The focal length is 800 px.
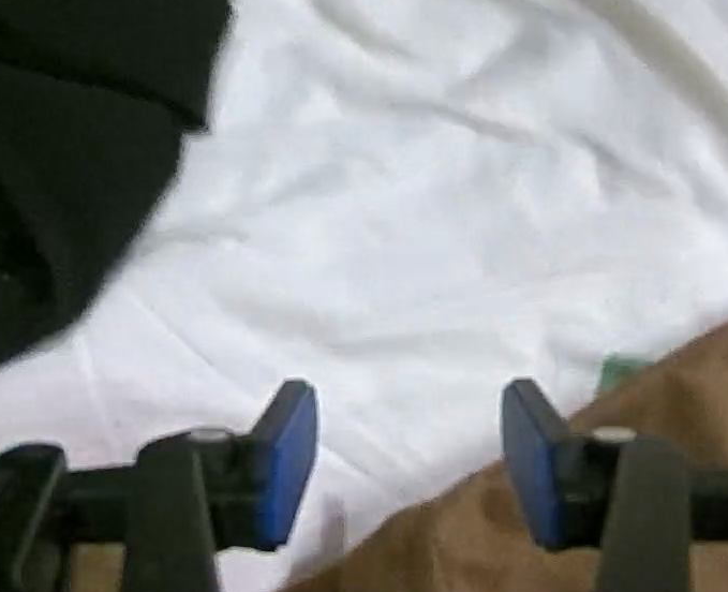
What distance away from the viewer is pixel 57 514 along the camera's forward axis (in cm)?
8.7

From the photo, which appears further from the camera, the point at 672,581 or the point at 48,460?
the point at 48,460

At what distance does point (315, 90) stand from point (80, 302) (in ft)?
0.365

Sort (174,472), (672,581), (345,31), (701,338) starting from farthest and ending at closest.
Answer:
(345,31), (701,338), (174,472), (672,581)

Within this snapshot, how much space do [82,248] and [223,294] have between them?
4.8 cm

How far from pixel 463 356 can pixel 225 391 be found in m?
0.070

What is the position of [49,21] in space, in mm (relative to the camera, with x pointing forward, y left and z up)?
(231, 102, 85)

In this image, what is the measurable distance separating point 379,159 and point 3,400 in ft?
0.483

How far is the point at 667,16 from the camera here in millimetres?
269

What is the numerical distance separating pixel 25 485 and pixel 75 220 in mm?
164

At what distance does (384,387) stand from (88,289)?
0.328 ft

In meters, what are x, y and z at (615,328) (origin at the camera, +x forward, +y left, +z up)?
(0.217, -0.071, -0.010)

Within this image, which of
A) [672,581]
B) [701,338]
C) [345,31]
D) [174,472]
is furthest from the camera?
[345,31]

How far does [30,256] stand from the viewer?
23.6 centimetres

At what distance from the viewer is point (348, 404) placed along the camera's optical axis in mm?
221

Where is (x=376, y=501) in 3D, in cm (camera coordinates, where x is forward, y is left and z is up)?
(20.8, -0.3, -5.5)

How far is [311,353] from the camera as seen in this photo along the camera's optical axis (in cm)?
23.3

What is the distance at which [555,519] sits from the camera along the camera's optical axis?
0.323 ft

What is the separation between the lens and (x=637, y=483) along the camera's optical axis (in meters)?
0.087

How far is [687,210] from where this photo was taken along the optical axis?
233 mm

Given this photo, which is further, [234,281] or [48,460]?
[234,281]

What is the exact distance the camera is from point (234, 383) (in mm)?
233

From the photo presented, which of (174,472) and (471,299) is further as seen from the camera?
(471,299)
